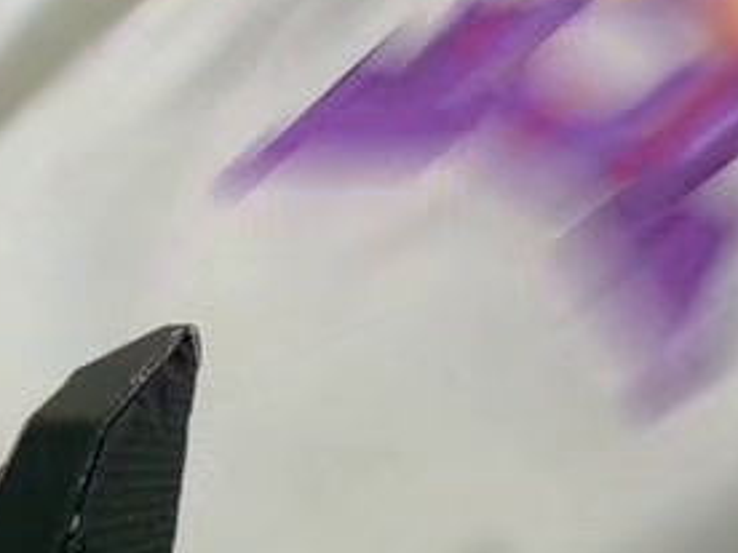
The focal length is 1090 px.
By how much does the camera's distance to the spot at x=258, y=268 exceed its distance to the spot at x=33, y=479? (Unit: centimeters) In this image, the spot at x=258, y=268 is behind the spot at x=33, y=479 by roughly 18.2 cm.
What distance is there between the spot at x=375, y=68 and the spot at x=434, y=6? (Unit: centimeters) The Euclidean distance from the spot at x=375, y=68 to the spot at x=434, y=6 measures 2.9 cm.
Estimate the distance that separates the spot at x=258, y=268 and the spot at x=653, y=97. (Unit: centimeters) The spot at x=653, y=97 lies at a distance from the spot at x=258, y=268 of about 12.3 cm.
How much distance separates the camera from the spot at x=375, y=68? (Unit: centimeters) By my estimate, the spot at x=375, y=68 is 28.4 cm from the camera.
